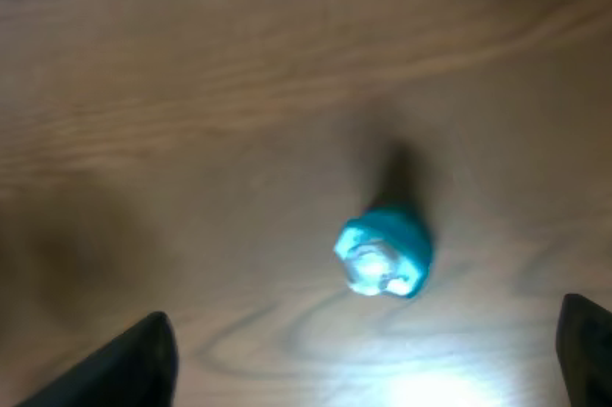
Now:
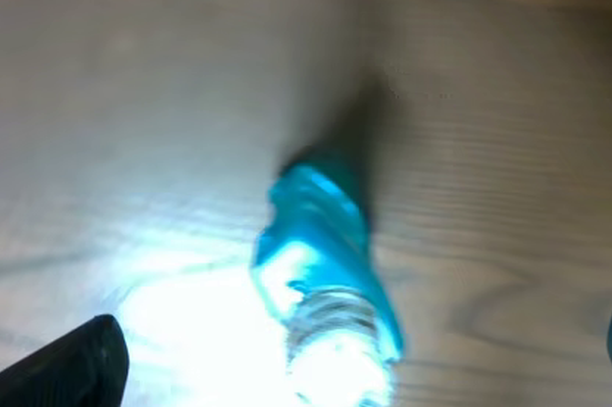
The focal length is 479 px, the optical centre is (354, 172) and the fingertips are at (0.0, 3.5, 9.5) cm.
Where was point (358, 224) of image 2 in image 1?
[415, 241]
